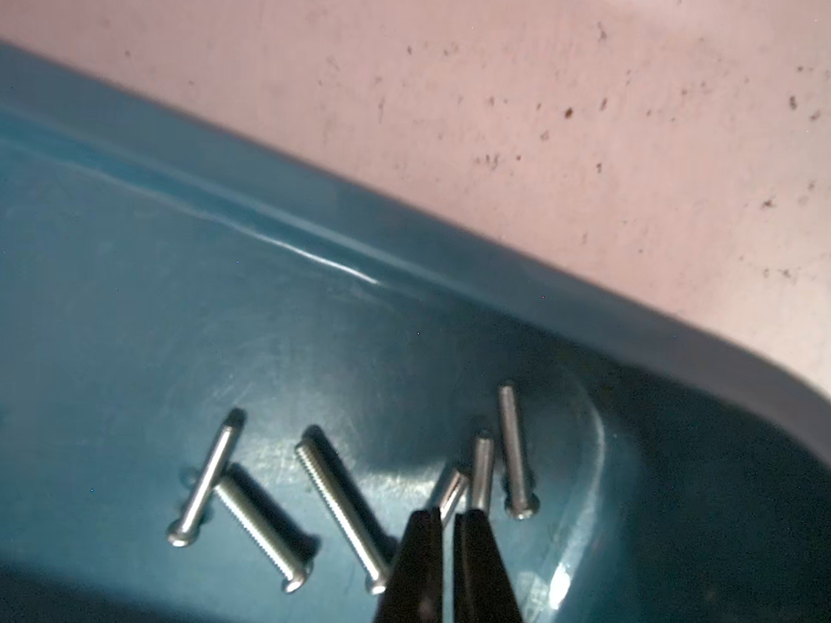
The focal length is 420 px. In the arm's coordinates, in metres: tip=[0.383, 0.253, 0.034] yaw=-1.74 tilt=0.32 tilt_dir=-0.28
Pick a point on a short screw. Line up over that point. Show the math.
Short screw: pixel (454, 487)
Where the gripper would land: (462, 485)
Error right in the image: about -0.003 m
Error up in the image: about -0.001 m
Image right, in the arm's axes = (cos(yaw), sin(yaw)) = (cos(-1.74), sin(-1.74)) = (-0.168, -0.986)
Image up, in the arm's axes = (-sin(yaw), cos(yaw)) = (0.986, -0.168)
Move = error right * image right + error up * image up = -0.003 * (-0.168, -0.986) + (-0.001) * (0.986, -0.168) = (0.000, 0.003) m
Goal = tip + move = (0.383, 0.253) + (0.000, 0.003) = (0.383, 0.256) m
Distance to move = sqrt(0.000^2 + 0.003^2) = 0.003 m
Lined up already (within 0.02 m)? 0.003 < 0.02, so yes
